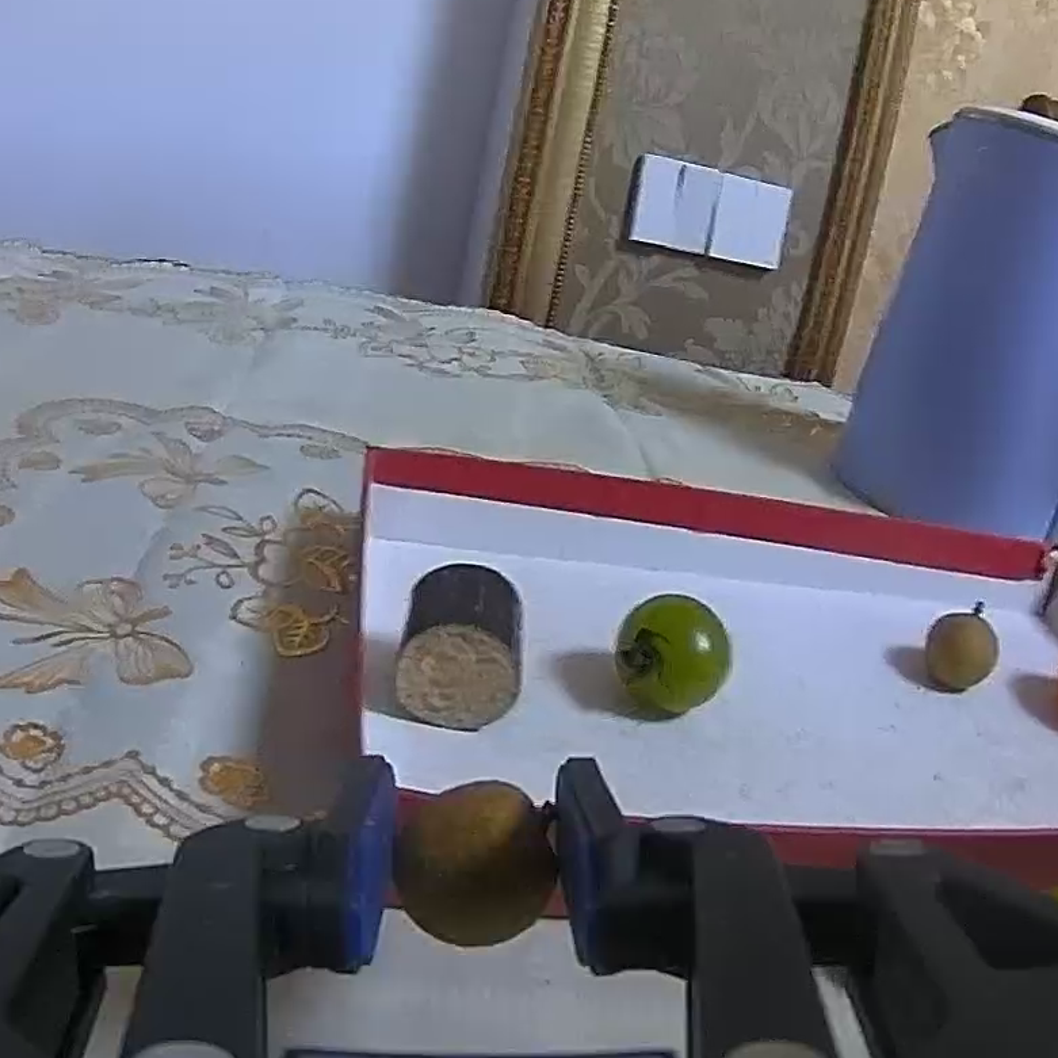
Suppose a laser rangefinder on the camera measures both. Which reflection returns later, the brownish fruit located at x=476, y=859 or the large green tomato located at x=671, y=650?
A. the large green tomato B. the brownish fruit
A.
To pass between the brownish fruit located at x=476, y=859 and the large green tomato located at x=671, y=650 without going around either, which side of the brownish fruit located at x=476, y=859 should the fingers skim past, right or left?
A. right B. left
A.
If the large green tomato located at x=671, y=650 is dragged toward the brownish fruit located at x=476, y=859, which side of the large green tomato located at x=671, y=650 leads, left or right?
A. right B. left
B.
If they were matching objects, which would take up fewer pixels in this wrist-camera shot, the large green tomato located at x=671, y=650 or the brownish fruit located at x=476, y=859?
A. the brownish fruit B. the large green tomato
B.
